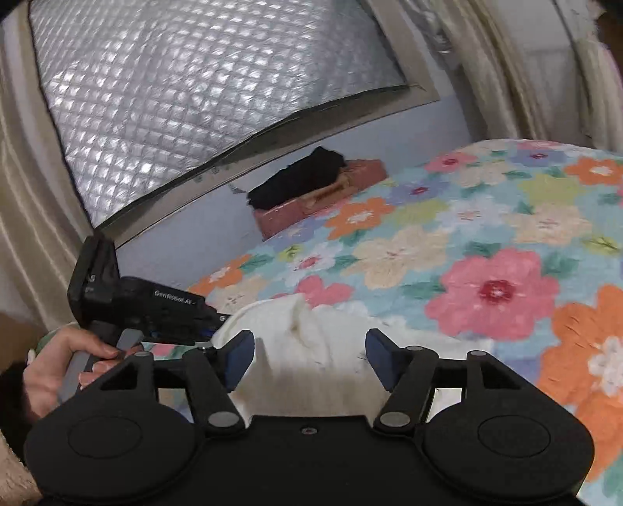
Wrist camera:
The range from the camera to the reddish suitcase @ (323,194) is 84 centimetres.
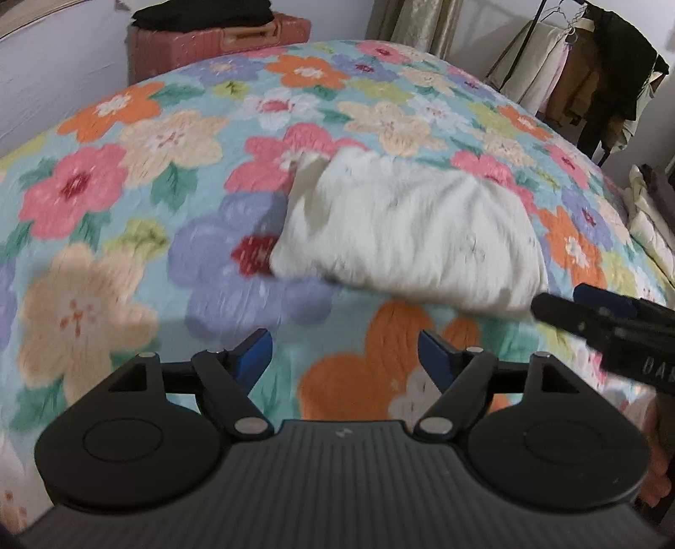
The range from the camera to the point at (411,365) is 24 centimetres.
